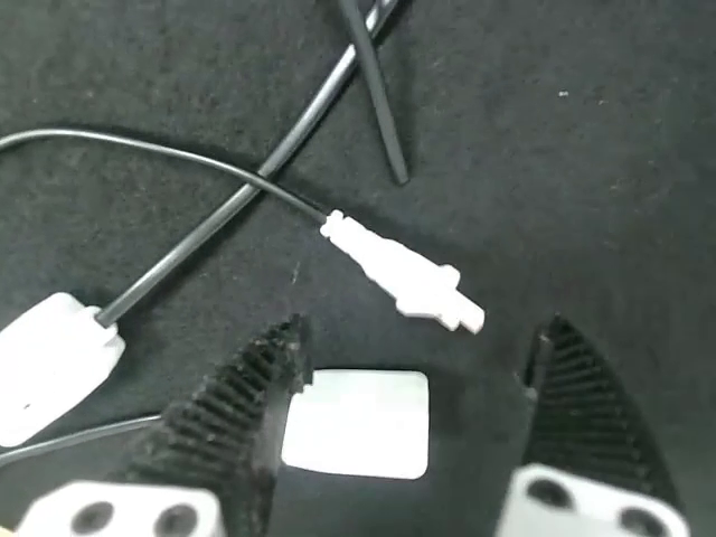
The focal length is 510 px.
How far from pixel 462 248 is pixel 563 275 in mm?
34

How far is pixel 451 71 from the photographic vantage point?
13.5 cm

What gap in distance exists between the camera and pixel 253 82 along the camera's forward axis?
0.135 meters

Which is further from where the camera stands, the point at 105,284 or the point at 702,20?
the point at 105,284

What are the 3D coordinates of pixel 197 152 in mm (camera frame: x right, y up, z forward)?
(-43, 30, 142)

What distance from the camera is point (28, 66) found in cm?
13.2

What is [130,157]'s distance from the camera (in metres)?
0.142

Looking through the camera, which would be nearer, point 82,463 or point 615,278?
point 615,278

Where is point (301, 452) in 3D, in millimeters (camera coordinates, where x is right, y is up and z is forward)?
(-16, -61, 162)

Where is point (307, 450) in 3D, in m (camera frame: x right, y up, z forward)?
(-0.014, -0.060, 0.161)

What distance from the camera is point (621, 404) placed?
9.6 cm

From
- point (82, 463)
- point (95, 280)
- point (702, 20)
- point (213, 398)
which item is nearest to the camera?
point (213, 398)

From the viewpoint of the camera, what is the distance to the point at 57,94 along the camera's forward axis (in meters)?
0.135

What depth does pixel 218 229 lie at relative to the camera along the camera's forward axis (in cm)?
15.2

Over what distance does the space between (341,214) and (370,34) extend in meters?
0.049

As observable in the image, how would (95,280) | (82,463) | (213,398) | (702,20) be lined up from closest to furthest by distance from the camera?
1. (213,398)
2. (702,20)
3. (95,280)
4. (82,463)

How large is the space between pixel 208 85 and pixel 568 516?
124 mm

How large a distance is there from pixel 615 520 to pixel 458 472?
0.130m

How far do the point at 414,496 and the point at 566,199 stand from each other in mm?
126

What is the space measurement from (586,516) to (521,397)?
111mm

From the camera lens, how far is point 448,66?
0.134m

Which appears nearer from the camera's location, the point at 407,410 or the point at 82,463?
the point at 407,410

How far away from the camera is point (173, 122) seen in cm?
13.9
